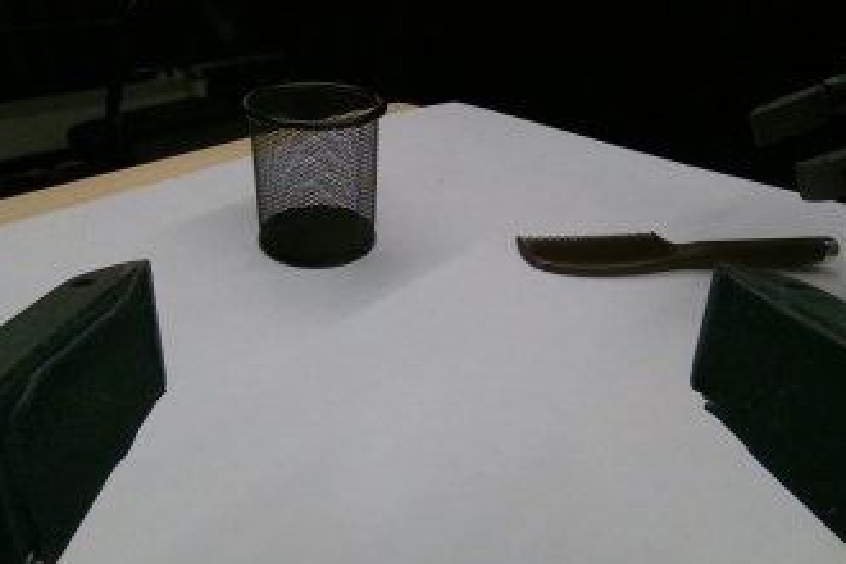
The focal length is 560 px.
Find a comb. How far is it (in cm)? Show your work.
Location: (672, 247)
Edges: (522, 258), (839, 246)
Apparent size = sqrt((839 - 522)^2 + (258 - 246)^2) = 317 px
Physical size: about 22.4 cm
Depth = focal length * physical size / apparent size = 560 * 22.4 / 317 = 39.6 cm
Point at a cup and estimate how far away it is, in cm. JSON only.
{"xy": [314, 170], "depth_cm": 33.3}
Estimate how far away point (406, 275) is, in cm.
36.8
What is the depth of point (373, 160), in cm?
35.7
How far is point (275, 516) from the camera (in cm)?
21.7
